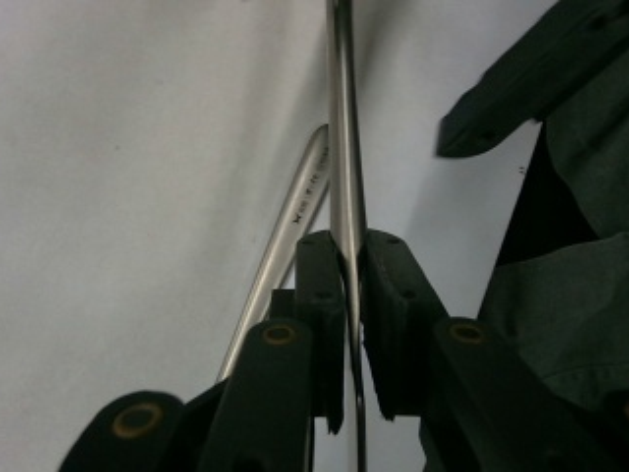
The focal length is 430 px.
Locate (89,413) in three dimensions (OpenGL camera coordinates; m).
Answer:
(-0.075, -0.059, -0.140)

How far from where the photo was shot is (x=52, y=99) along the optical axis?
143mm

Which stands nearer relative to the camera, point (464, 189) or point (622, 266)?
point (464, 189)

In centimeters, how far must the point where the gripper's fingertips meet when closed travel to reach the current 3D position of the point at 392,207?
5.2

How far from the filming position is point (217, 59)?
0.151 meters

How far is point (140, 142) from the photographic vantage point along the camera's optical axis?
0.481 ft

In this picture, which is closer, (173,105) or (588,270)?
(173,105)

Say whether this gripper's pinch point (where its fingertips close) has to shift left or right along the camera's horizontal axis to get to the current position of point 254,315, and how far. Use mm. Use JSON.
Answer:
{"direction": "left", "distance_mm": 30}

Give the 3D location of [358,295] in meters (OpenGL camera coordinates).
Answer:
(0.009, -0.013, -0.090)

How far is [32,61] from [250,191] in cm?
8.5

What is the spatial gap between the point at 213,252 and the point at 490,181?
10.8 centimetres

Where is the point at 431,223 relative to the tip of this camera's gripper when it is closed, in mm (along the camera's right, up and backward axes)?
(35, 12, -47)

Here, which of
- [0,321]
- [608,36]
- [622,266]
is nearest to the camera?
[608,36]

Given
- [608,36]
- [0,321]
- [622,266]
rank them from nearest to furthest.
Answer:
[608,36]
[0,321]
[622,266]

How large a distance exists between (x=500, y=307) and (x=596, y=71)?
0.480 feet

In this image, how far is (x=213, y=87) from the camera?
15.1cm

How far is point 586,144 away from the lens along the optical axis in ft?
0.770

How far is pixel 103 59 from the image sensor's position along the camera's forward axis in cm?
14.6

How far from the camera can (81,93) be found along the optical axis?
14.4cm

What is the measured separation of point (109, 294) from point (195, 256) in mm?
31

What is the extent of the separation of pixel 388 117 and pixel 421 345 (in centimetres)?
10.9

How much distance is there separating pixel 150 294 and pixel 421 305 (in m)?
0.105

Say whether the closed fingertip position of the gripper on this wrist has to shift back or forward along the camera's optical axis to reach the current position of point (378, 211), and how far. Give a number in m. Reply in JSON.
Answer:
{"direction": "forward", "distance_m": 0.044}

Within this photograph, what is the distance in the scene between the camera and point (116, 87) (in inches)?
5.75

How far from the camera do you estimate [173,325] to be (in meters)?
0.146

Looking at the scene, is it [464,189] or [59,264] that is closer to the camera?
[59,264]

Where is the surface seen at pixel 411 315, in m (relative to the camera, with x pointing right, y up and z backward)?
(0.016, -0.013, -0.071)
